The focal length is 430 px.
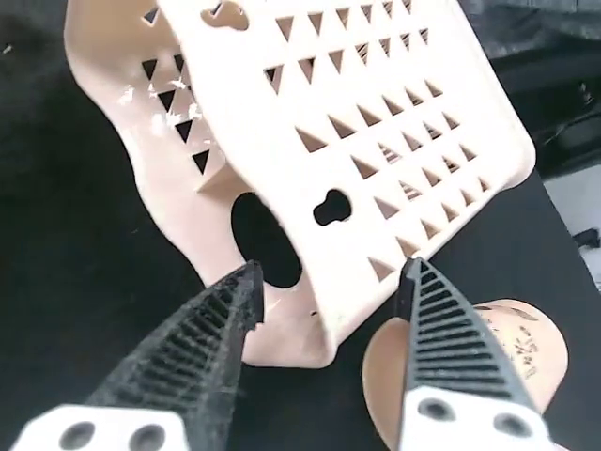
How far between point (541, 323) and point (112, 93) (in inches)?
8.72

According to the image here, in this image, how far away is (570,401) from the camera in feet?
0.940

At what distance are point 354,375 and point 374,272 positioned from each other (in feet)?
0.292

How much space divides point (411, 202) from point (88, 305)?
0.125 metres

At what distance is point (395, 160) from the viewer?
16.5cm

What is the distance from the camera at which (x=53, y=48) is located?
0.174 meters

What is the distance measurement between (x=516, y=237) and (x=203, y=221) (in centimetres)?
23.0

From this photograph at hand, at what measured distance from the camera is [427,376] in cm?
8.6

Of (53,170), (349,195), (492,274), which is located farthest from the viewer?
(492,274)

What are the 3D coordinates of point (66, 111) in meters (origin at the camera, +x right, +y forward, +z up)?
(-0.091, 0.170, 0.043)

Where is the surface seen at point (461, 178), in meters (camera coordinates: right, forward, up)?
(0.073, 0.187, 0.018)

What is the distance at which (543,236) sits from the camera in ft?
1.055

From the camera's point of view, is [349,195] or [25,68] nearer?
[349,195]

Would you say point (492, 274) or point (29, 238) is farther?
point (492, 274)

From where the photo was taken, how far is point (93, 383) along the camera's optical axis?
0.150 metres

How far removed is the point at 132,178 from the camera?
0.577 ft

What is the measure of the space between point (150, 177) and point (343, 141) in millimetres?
82

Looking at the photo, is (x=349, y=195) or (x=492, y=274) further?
(x=492, y=274)

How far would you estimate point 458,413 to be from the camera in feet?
0.247

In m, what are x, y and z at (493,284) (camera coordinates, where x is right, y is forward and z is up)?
(0.129, 0.278, -0.042)

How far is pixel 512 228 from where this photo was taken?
30.4 cm

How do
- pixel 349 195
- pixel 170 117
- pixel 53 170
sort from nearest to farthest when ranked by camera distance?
pixel 349 195 < pixel 53 170 < pixel 170 117
